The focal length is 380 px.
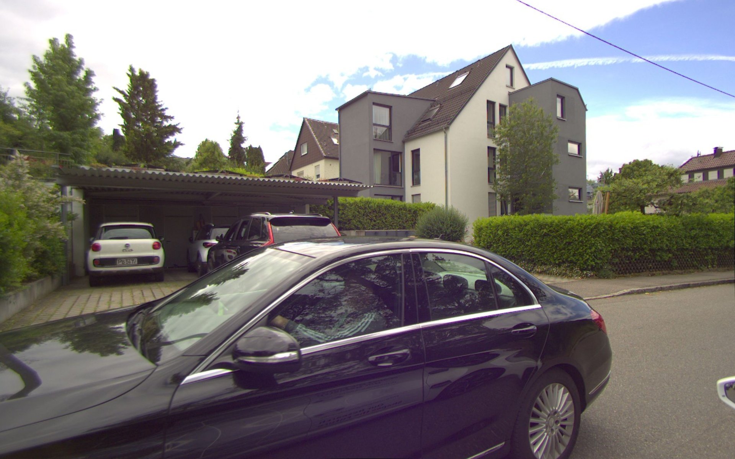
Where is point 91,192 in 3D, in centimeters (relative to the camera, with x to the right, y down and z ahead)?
(-946, -131, 1280)

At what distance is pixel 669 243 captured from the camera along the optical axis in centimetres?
1384

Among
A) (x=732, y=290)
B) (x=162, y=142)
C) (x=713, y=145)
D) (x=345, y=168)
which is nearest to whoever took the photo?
(x=732, y=290)

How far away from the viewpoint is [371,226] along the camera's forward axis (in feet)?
68.4

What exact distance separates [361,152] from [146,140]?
1580cm

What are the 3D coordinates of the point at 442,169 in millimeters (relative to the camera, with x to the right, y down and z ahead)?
(4368, -3638, 22802)

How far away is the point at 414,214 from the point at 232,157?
1779 cm

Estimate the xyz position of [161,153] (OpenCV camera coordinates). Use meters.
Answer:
(-15.53, -5.63, 28.01)

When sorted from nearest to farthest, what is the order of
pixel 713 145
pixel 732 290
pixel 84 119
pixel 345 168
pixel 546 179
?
1. pixel 732 290
2. pixel 84 119
3. pixel 546 179
4. pixel 345 168
5. pixel 713 145

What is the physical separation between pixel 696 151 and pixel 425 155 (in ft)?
140

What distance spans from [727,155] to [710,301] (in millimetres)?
48473

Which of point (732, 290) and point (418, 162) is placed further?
point (418, 162)

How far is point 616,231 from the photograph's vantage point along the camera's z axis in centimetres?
1213

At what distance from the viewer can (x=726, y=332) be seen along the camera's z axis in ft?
18.9

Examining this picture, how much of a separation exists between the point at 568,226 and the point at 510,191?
10.3m

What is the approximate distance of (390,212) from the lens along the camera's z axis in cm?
2102

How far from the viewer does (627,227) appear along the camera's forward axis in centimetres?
1257

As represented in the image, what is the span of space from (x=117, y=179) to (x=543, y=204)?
19.6 metres

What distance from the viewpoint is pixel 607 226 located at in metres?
12.0

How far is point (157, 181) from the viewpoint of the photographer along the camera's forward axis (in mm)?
11578

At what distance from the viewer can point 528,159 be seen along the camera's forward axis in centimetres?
2054

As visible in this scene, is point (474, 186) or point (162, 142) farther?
point (162, 142)

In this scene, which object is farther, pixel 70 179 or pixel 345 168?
pixel 345 168
